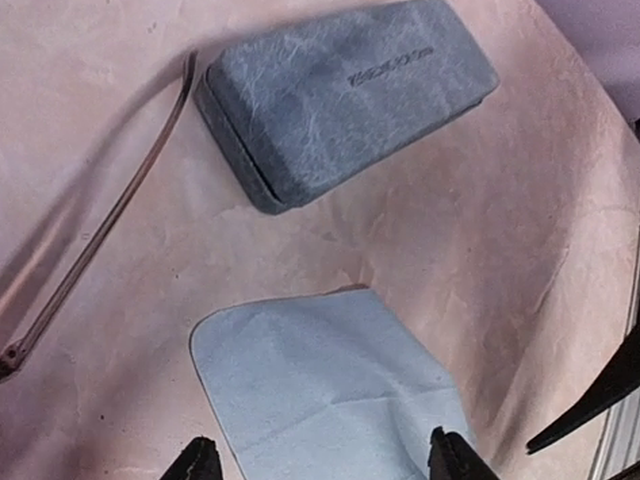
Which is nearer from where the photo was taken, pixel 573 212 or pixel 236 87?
pixel 236 87

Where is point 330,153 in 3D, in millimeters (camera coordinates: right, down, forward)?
(4, -31, 172)

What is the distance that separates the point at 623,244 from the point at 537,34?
0.659 ft

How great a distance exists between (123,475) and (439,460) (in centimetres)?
10.8

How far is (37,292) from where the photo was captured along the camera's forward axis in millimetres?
141

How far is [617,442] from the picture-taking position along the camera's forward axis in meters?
0.281

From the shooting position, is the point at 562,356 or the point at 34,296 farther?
the point at 562,356

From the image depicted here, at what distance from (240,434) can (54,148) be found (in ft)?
0.410

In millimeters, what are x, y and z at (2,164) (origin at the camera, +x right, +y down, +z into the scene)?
(-114, -26, 144)

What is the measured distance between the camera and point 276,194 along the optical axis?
0.175 metres

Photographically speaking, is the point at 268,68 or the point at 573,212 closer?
the point at 268,68

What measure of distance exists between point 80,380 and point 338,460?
0.339 ft

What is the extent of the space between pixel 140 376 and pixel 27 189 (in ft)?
0.251

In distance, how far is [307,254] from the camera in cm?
19.7

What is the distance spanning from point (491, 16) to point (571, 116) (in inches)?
4.28

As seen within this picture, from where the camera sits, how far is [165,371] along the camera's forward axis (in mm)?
157

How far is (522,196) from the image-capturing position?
0.935 feet

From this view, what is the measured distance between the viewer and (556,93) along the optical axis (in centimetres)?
35.6

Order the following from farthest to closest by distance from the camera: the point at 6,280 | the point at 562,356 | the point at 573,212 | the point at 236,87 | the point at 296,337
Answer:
the point at 573,212
the point at 562,356
the point at 296,337
the point at 236,87
the point at 6,280

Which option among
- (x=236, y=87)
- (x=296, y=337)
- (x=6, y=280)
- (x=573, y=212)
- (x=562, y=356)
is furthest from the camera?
(x=573, y=212)

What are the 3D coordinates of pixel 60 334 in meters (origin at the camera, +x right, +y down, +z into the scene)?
(-0.086, 0.032, 0.141)

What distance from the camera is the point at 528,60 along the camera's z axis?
347 millimetres

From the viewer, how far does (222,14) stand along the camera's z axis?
208 mm
